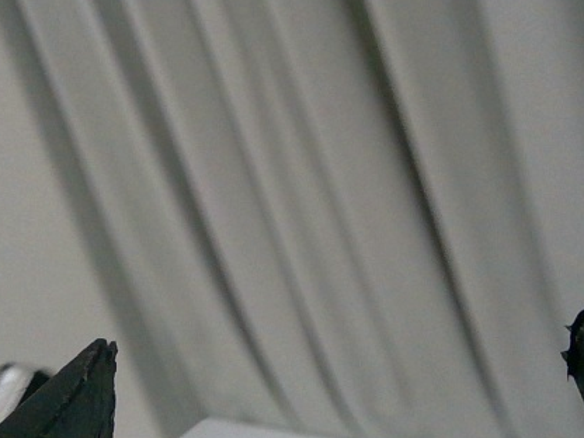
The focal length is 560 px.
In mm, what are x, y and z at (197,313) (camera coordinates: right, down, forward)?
(-147, 146, 861)

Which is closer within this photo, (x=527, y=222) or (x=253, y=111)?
(x=527, y=222)

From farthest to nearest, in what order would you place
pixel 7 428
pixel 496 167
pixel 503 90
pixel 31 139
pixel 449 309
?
pixel 31 139 > pixel 449 309 > pixel 496 167 > pixel 503 90 > pixel 7 428

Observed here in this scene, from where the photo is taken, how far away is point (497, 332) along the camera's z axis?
54.3cm

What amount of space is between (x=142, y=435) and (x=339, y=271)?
0.511 metres

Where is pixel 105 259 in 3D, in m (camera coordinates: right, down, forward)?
(-0.309, 0.066, 0.918)

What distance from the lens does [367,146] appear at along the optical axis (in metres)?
0.552

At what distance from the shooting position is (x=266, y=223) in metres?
0.685

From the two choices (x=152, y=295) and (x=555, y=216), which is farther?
(x=152, y=295)

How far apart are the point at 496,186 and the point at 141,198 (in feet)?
1.715

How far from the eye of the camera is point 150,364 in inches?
37.44

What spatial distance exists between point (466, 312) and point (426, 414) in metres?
0.178

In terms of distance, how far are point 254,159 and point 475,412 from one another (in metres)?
0.373

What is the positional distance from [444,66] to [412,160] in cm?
10.0

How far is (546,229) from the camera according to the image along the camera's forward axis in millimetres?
463

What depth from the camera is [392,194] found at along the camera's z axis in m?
0.558

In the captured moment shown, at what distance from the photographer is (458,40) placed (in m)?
0.449

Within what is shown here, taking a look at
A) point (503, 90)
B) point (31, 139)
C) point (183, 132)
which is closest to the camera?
point (503, 90)

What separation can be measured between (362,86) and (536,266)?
226 mm

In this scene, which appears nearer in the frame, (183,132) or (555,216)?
(555,216)

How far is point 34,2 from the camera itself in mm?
781

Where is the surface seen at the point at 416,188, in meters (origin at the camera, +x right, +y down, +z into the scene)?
(0.119, -0.029, 0.543)

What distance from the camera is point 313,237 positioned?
2.130 feet
